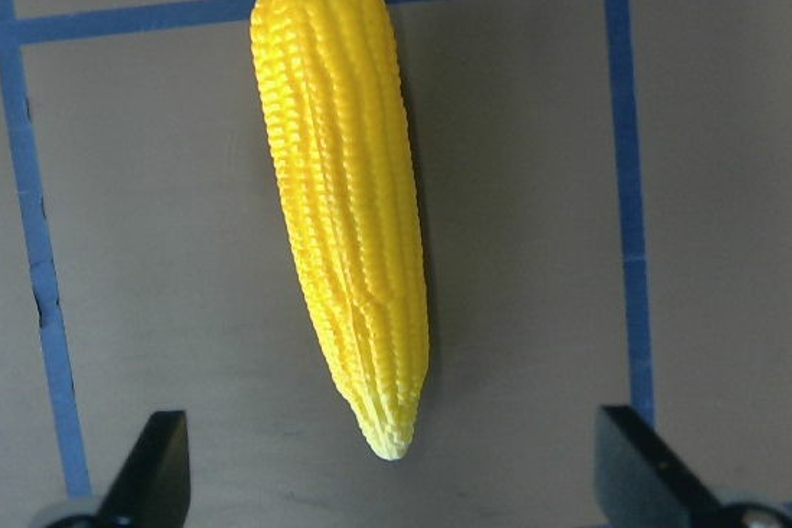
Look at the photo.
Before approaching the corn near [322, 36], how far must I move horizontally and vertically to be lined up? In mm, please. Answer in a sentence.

To face the corn near [322, 36] head-on, the hand should translate 16 mm to the left and 99 mm up.

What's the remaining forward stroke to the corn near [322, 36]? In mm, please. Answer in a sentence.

The fingertips would draw level with the corn near [322, 36] after a forward move of 68 mm.

